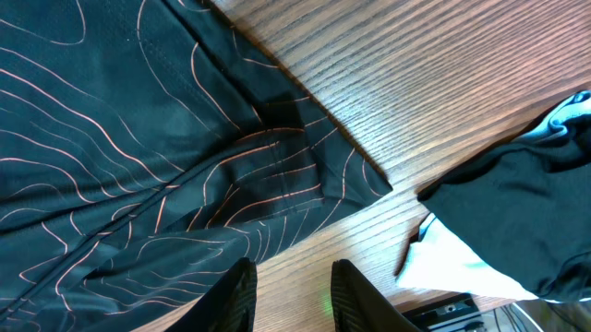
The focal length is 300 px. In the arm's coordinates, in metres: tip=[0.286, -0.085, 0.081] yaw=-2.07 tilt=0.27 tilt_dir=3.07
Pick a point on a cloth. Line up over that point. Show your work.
Cloth: at (510, 201)
Where the gripper would land: (277, 143)
Error right in the image: about 0.156 m
Error up in the image: about -0.057 m
Image right, in the arm's axes = (cos(yaw), sin(yaw)) = (cos(-2.07), sin(-2.07)) = (-0.479, -0.878)
Image up, in the arm's axes = (-sin(yaw), cos(yaw)) = (0.878, -0.479)
Move = error right * image right + error up * image up = 0.156 * (-0.479, -0.878) + (-0.057) * (0.878, -0.479) = (-0.125, -0.110) m
New position = tip + move = (0.286, -0.085) + (-0.125, -0.110) = (0.161, -0.195) m
Length of the move = sqrt((-0.125)^2 + (-0.110)^2) = 0.167 m
Lined up before moving (within 0.02 m)? 0.167 >= 0.02, so no
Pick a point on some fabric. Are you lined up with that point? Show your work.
Fabric: at (179, 164)
Where the gripper would land: (277, 143)
Error right in the image: about -0.054 m
Error up in the image: about -0.017 m
Image right, in the arm's axes = (cos(yaw), sin(yaw)) = (cos(-2.07), sin(-2.07)) = (-0.479, -0.878)
Image up, in the arm's axes = (-sin(yaw), cos(yaw)) = (0.878, -0.479)
Move = error right * image right + error up * image up = -0.054 * (-0.479, -0.878) + (-0.017) * (0.878, -0.479) = (0.011, 0.056) m
New position = tip + move = (0.286, -0.085) + (0.011, 0.056) = (0.297, -0.029) m
Length of the move = sqrt(0.011^2 + 0.056^2) = 0.057 m
Lined up (within 0.02 m)? 0.057 >= 0.02, so no
